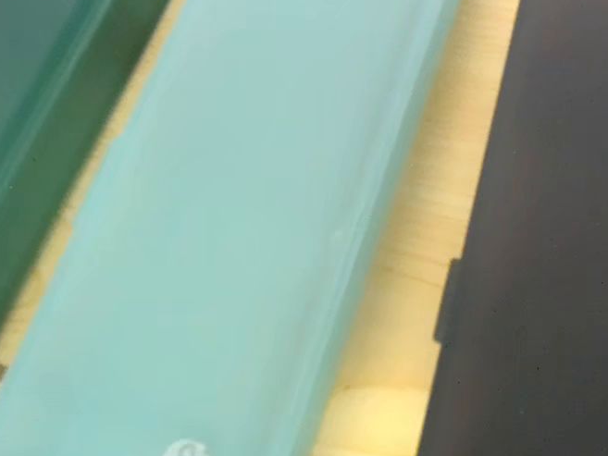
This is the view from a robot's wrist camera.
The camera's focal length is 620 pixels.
Input: I'd like the distance from the camera to pixel (x=428, y=365). Round it.
Output: 16 centimeters
Input: the depth at pixel (x=245, y=183)? Round it.
Output: 17 centimeters
Input: How far away from the viewer does pixel (x=99, y=11) sit? Round it.
Output: 21 centimeters
Input: Between pixel (x=428, y=365) and pixel (x=333, y=77), how far is it? Round it.
Output: 8 centimeters
Input: In the actual world, pixel (x=99, y=11) is how far from pixel (x=499, y=380)? Round it.
Output: 16 centimeters
Input: How far off is pixel (x=333, y=77) from whoever took this picture? Round it.
Output: 17 centimeters
Input: Pixel (x=21, y=83) or pixel (x=499, y=380), which one's closer?
Output: Pixel (x=499, y=380)
Input: What is the direct line distance between pixel (x=21, y=83) and pixel (x=245, y=183)? Round it.
Output: 7 centimeters
